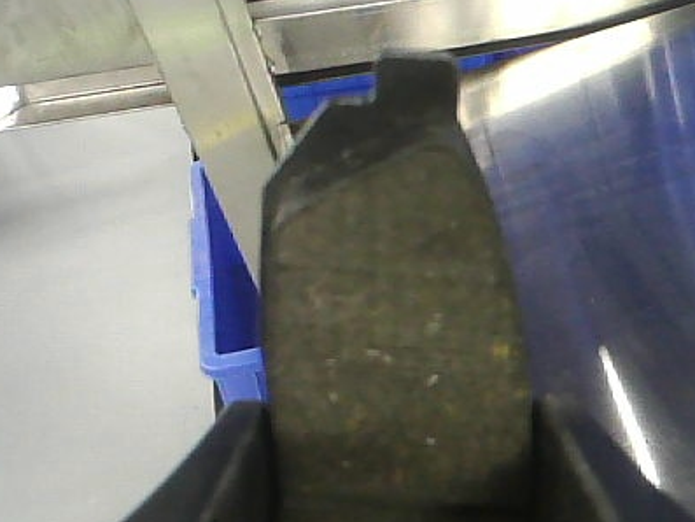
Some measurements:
pixel (x=550, y=153) depth estimate	0.490 m
the steel post range from camera	0.521 m
